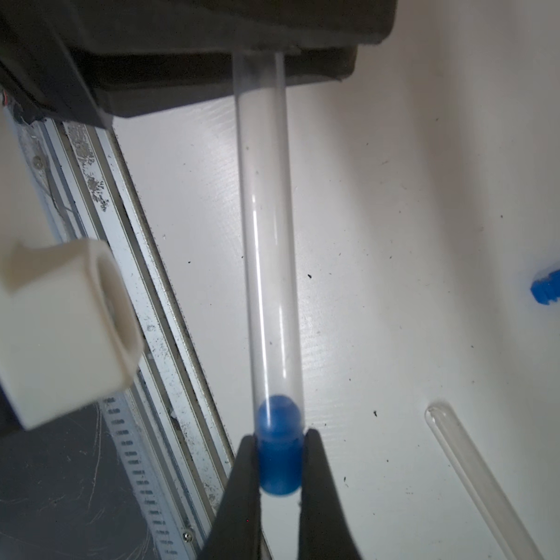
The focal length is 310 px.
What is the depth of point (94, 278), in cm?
6.2
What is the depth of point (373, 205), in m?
0.196
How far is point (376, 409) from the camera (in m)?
0.224
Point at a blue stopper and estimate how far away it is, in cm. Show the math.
Pixel: (281, 432)
Endpoints: (257, 445), (303, 445)
Size in the image = 303 - 257 = 46 px
Real size: about 1.2 cm
Depth = focal length * real size / size in the image = 310 * 1.2 / 46 = 8.1 cm
